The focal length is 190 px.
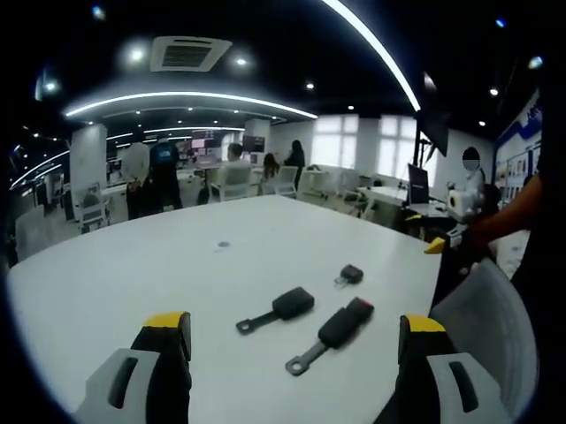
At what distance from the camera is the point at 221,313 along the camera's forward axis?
12.68 inches

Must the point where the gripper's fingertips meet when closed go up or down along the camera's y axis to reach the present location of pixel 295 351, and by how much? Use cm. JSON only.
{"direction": "down", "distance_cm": 14.7}

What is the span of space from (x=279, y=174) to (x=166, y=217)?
2.549 m

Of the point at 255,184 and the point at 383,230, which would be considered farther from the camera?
the point at 255,184

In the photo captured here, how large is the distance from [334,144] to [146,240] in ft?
17.847

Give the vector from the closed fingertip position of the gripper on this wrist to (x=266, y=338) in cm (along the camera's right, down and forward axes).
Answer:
(-4.6, 13.5, 16.3)

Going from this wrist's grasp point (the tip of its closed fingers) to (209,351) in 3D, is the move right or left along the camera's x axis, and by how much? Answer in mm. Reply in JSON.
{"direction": "left", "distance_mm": 137}

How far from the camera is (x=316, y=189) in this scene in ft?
15.025

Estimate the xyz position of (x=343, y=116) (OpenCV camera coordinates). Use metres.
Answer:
(1.519, -3.193, 4.590)

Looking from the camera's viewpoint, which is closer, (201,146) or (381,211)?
(381,211)

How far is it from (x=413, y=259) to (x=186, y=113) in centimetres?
616.4

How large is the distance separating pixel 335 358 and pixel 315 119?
6255 millimetres

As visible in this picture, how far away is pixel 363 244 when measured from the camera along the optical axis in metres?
0.678

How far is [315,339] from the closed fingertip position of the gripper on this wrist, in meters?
0.220

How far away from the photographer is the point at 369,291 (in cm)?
41.4

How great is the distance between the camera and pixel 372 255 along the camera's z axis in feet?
1.928

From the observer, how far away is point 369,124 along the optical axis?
4.211 m

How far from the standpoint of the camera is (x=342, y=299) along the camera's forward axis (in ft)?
1.272

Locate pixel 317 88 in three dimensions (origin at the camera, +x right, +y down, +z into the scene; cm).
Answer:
(63.9, -328.4, 354.8)

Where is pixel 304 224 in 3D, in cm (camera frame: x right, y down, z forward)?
(6.1, -0.6, 83.7)

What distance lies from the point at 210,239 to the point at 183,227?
19.9cm

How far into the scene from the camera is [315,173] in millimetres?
4522

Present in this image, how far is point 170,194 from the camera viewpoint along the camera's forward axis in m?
2.300

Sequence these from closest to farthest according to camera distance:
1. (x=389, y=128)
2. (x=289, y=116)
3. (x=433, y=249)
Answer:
(x=433, y=249) < (x=389, y=128) < (x=289, y=116)

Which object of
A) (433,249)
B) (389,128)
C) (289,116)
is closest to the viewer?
(433,249)

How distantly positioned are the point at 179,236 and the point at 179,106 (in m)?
5.077

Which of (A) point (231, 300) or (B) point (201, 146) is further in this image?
(B) point (201, 146)
